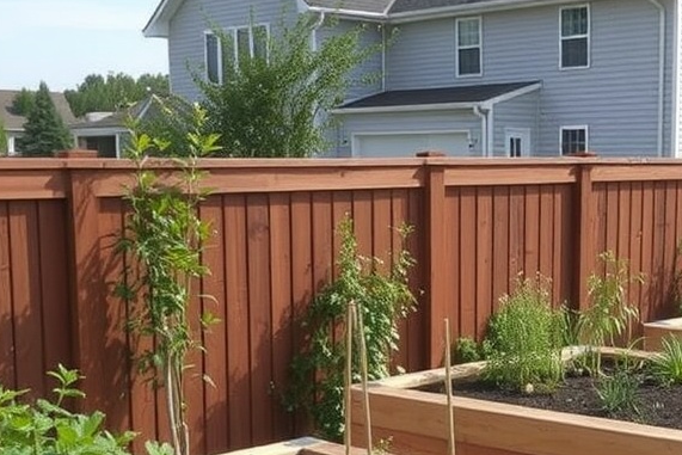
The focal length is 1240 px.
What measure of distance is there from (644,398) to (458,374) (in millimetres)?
972

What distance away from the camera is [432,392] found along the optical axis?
5713 millimetres

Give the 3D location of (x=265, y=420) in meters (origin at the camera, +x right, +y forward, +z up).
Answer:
(-0.34, 5.66, -0.88)

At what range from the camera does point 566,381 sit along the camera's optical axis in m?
5.81

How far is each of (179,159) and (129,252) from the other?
19.0 inches

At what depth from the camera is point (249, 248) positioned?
5.50m

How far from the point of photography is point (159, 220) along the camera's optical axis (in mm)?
4957

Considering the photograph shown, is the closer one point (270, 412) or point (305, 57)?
point (270, 412)

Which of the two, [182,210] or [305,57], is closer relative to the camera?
[182,210]

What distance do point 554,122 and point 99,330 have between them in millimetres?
16669

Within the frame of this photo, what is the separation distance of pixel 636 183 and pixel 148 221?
12.0 ft

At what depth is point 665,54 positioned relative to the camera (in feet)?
62.1

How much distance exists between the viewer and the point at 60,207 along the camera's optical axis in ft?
15.9

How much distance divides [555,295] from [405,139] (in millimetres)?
14895

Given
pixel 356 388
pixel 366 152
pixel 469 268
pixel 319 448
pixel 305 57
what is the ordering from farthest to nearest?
pixel 366 152 > pixel 305 57 > pixel 469 268 > pixel 356 388 > pixel 319 448

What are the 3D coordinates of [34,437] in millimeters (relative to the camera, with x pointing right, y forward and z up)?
(-782, 3261, -542)

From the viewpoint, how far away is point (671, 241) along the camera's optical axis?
7.88 metres

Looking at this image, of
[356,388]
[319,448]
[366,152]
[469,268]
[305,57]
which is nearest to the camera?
[319,448]

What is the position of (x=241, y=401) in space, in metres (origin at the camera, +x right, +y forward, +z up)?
(-0.44, 5.55, -0.78)

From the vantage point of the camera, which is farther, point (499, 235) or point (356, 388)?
point (499, 235)

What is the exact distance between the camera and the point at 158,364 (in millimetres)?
5006

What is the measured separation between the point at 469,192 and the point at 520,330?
40.2 inches

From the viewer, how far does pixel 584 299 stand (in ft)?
23.7
